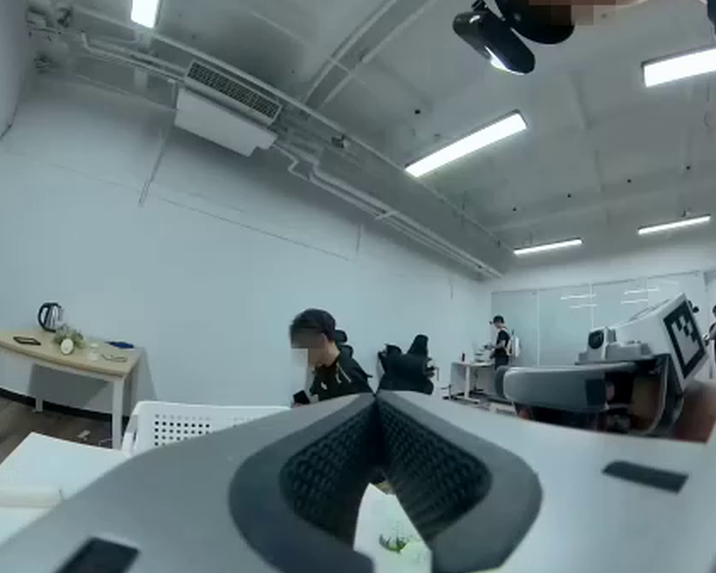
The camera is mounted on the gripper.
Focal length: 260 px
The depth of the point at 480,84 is 2.08 metres.
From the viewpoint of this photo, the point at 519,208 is 4.46 metres away.
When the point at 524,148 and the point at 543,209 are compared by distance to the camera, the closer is the point at 524,148.
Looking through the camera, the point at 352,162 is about 3.14 metres away.
